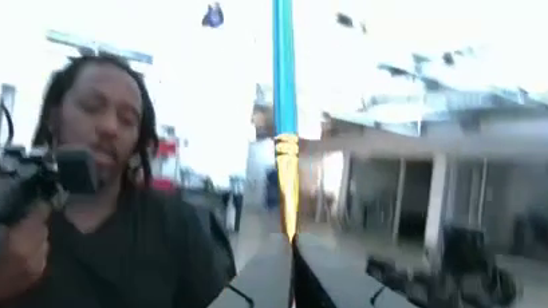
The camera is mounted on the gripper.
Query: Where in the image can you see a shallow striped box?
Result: I can't tell, because I don't see any shallow striped box.
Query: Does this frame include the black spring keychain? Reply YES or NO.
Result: NO
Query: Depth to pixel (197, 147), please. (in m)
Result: 3.94 metres, roughly.
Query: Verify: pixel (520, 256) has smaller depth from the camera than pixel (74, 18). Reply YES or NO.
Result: NO
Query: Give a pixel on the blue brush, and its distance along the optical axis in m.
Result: (283, 14), 0.13 metres
